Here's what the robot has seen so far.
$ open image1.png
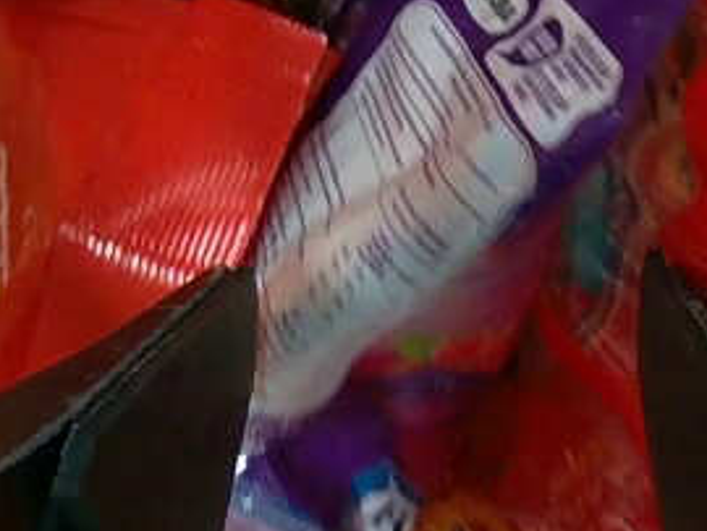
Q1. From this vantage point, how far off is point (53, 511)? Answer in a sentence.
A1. Point (53, 511) lies at roughly 9.3 cm from the camera.

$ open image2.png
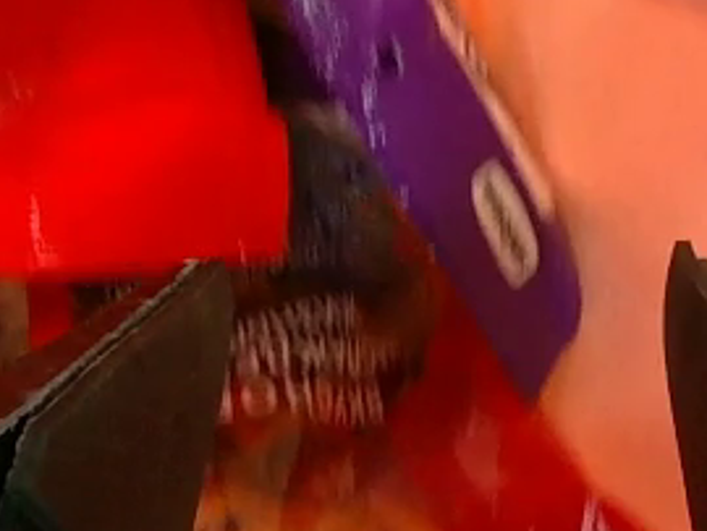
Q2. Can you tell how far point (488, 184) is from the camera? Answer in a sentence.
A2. Measured from the camera, point (488, 184) is 18.7 cm away.

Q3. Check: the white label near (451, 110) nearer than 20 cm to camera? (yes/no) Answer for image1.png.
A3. Yes

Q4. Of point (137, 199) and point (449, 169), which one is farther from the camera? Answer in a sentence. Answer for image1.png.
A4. Of point (449, 169) and point (137, 199), the camera is farther from point (137, 199).

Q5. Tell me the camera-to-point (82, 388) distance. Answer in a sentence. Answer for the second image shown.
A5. The distance from the camera to point (82, 388) is 10.9 cm.

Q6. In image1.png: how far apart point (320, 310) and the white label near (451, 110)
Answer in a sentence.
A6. Point (320, 310) and the white label near (451, 110) are 3.6 cm apart.

